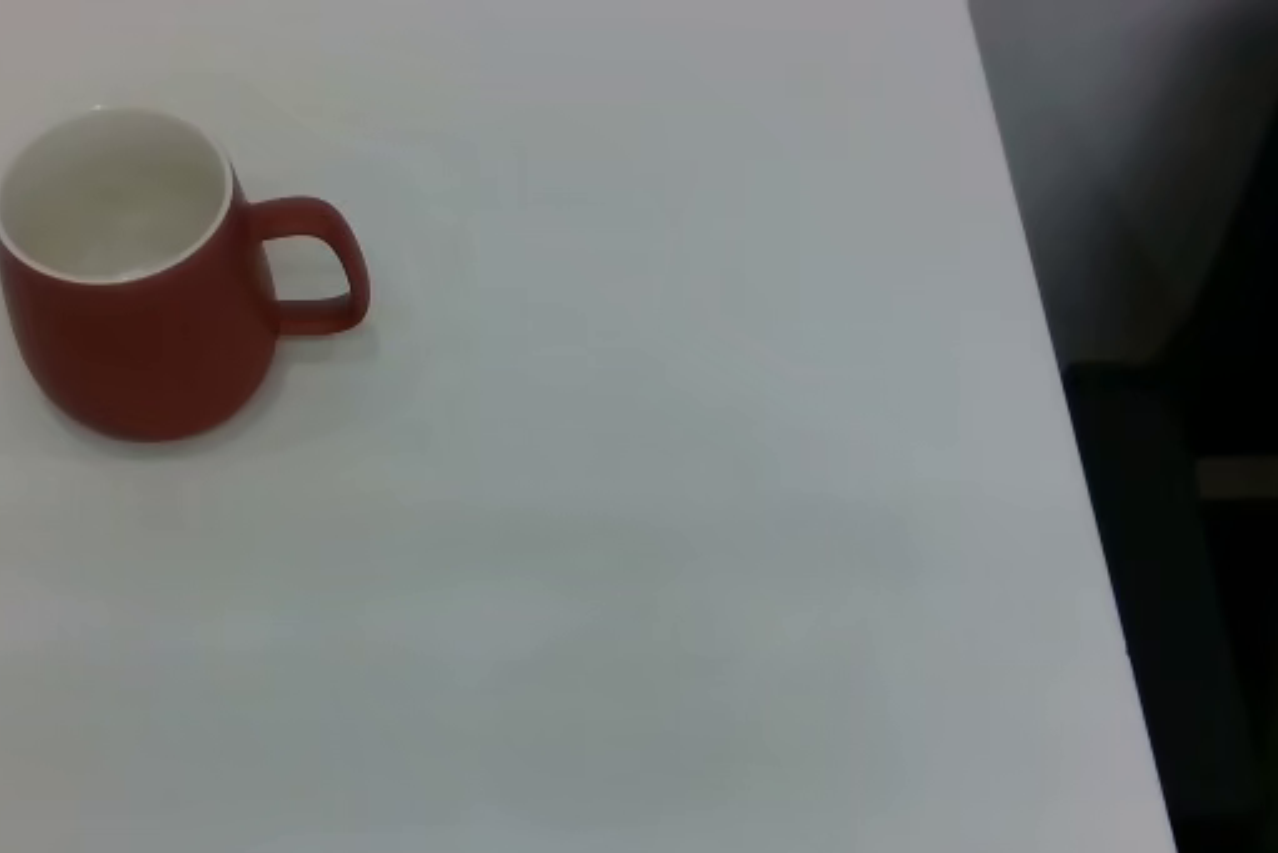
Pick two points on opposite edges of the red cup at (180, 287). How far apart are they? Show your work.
Physical size ≈ 11.2 cm
Opposite edges: (62, 123), (254, 389)
Size in the image = √((254 − 62)² + (389 − 123)²) = 328 px
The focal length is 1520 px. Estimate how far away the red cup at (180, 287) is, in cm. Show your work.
Depth = focal length × physical size / size in the image = 1520 × 11.2 / 328 = 51.9 cm
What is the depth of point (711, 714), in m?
0.502
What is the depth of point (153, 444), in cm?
55.3
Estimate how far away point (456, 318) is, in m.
0.581
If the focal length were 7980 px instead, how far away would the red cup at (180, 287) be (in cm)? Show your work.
Depth = focal length × physical size / size in the image = 7980 × 11.2 / 328 = 272.5 cm
